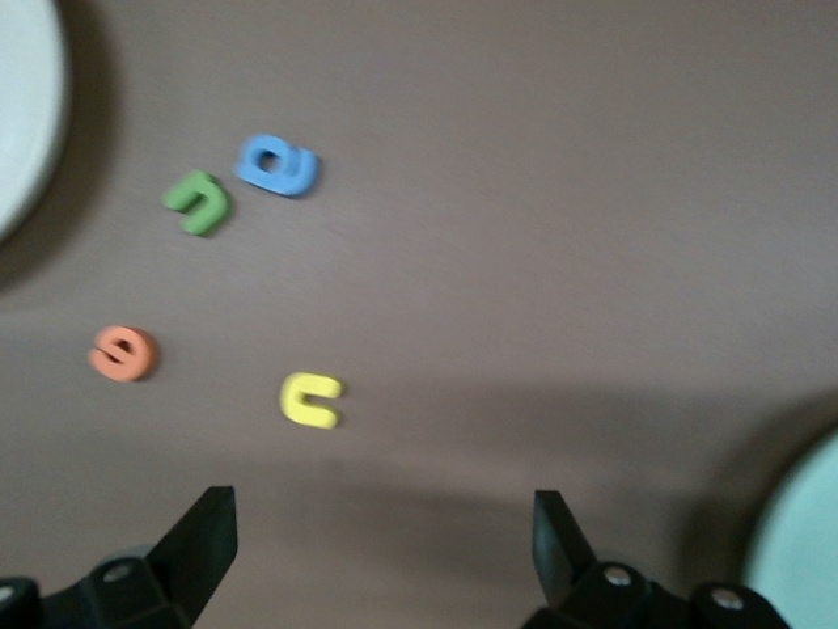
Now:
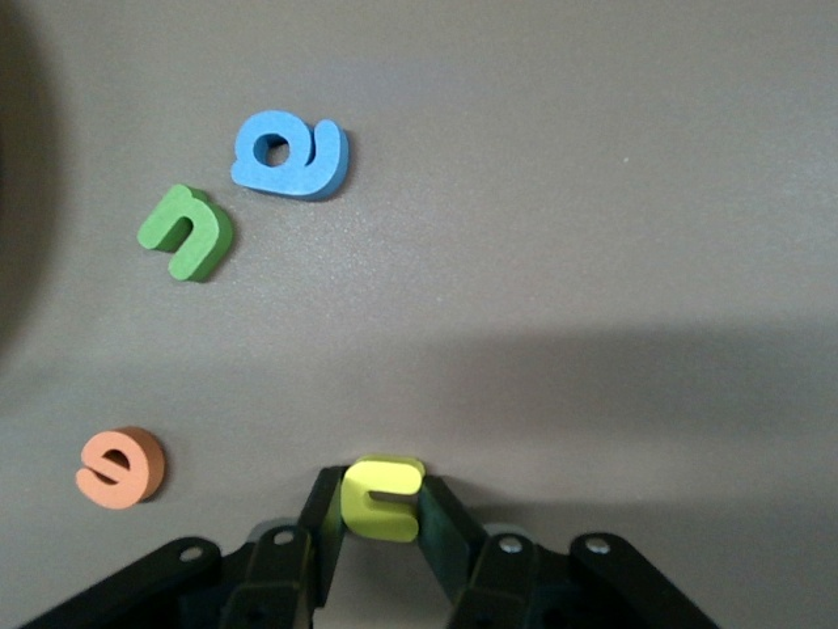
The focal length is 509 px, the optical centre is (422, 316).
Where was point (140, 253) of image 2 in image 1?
[162, 210]
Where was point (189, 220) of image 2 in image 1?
[201, 194]
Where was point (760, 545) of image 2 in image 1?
[527, 454]
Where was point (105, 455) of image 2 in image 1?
[115, 342]
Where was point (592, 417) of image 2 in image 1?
[442, 364]
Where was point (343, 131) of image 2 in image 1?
[317, 158]
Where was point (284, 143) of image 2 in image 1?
[275, 157]
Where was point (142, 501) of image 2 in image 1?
[134, 380]
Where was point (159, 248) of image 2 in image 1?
[176, 209]
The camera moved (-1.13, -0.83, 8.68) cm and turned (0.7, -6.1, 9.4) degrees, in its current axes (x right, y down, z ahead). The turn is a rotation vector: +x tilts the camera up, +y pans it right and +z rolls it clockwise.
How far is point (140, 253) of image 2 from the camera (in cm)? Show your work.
Match in image 1: (162, 210)
Lens distortion: small
Corrected for the turn = (162, 210) rotated by (-0.7, 6.1, -9.4) degrees = (215, 259)
Disparity in x = 215 - 140 = 75 px
Pixels from centre = 215 - 422 = -207 px
Depth = (focal length · move right - pixels from centre · move ahead) / disparity = (509 · (-1.13) - (-207) · 8.68) / 75 = (-575.17 - (-1796.76)) / 75 = 1221.59 / 75 = 16.3 cm
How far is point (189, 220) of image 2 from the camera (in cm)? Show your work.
Match in image 1: (201, 194)
Lens distortion: small
Corrected for the turn = (201, 194) rotated by (-0.7, 6.1, -9.4) degrees = (248, 237)
Disparity in x = 248 - 189 = 59 px
Pixels from centre = 248 - 422 = -174 px
Depth = (focal length · move right - pixels from centre · move ahead) / disparity = (509 · (-1.13) - (-174) · 8.68) / 59 = (-575.17 - (-1510.32)) / 59 = 935.15 / 59 = 15.8 cm
